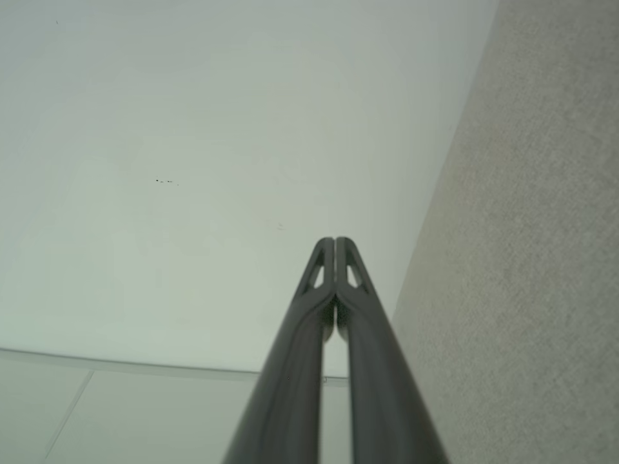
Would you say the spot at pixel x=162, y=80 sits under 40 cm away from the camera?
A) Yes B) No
B) No
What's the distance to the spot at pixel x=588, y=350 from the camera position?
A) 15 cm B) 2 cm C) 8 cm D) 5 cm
A) 15 cm
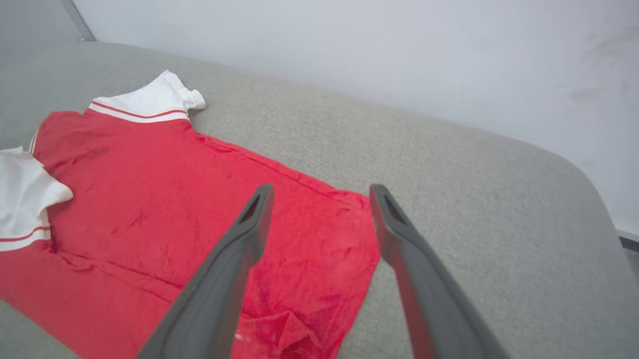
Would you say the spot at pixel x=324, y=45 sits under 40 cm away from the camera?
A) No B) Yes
A) No
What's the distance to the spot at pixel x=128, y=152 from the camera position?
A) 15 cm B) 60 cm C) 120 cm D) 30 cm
D) 30 cm
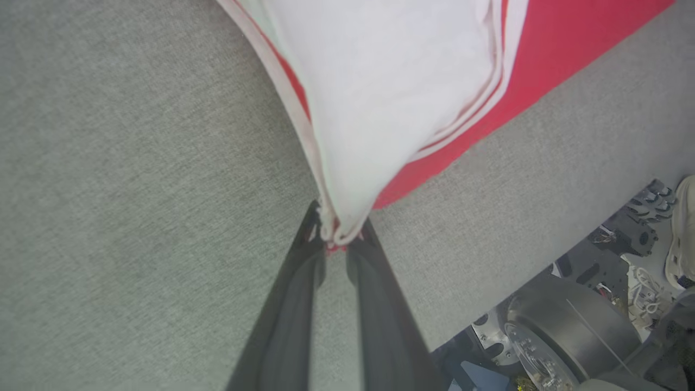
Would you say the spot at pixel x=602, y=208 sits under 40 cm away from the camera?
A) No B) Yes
B) Yes
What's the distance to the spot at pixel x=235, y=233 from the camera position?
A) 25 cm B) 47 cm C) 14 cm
C) 14 cm
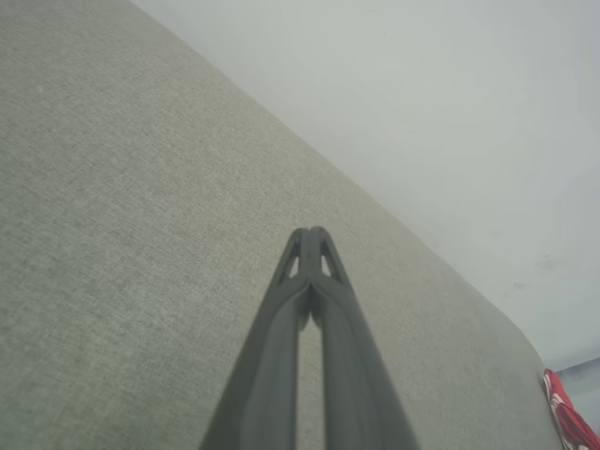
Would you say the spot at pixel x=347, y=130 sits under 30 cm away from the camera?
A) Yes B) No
B) No
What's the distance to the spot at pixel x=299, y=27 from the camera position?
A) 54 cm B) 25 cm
A) 54 cm
